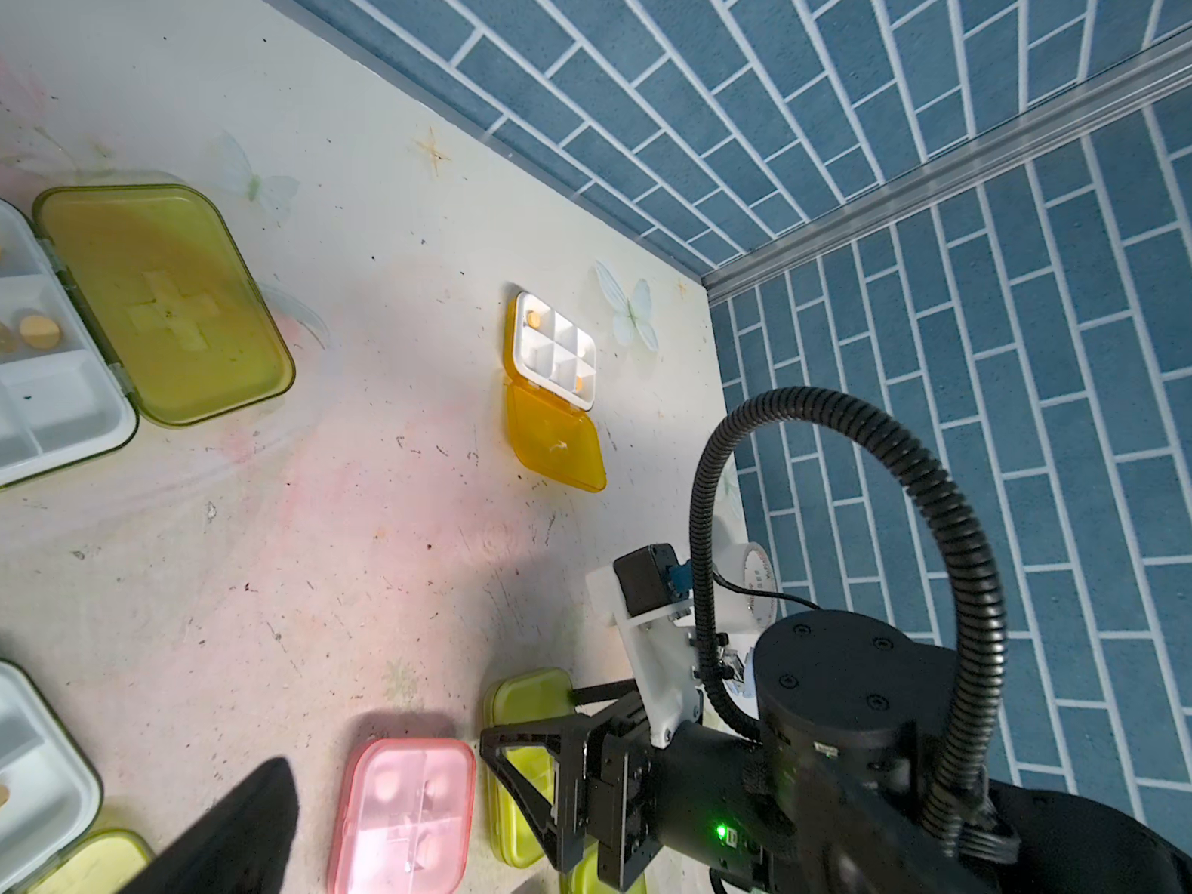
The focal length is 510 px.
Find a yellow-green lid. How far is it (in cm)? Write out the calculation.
Position in the image: (165, 291)
Opposite edges: (92, 329), (238, 254)
Size in the image = √((238 − 92)² + (329 − 254)²) = 164 px
Actual size ≈ 7.2 cm
Depth = focal length × actual size ÷ size in the image = 510 × 7.2 ÷ 164 = 22.4 cm
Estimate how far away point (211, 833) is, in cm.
7.2
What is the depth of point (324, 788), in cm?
24.6
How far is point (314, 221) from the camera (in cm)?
29.4
